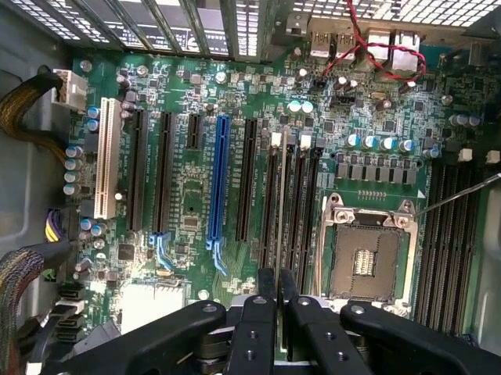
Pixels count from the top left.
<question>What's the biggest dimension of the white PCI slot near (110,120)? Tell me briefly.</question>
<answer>Judging from the image, the white PCI slot near (110,120) is about 3.3 inches long.</answer>
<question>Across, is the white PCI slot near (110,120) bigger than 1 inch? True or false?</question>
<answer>false</answer>
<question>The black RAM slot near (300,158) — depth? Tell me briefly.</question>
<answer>The camera is separated from the black RAM slot near (300,158) by 8.8 inches.</answer>
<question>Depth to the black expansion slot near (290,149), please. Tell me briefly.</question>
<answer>From the lens, the black expansion slot near (290,149) is about 8.6 inches away.</answer>
